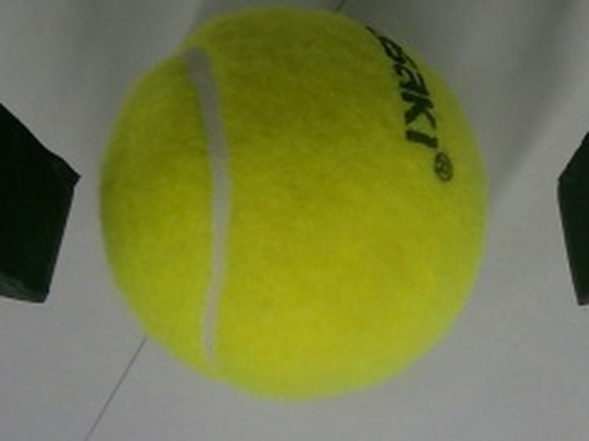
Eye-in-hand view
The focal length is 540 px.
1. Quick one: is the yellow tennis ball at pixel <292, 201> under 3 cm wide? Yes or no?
no
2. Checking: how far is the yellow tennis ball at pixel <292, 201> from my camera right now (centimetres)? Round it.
6
